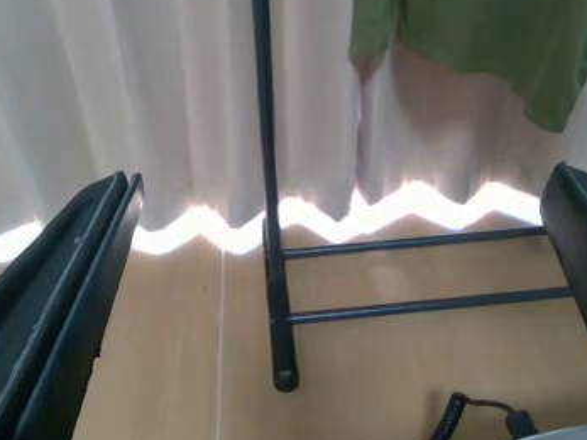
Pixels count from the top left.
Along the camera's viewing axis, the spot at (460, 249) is 110.2 centimetres out.
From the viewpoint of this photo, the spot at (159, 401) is 89.3 centimetres away.
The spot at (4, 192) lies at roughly 110.0 centimetres from the camera.
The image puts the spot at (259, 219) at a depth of 115.4 centimetres.
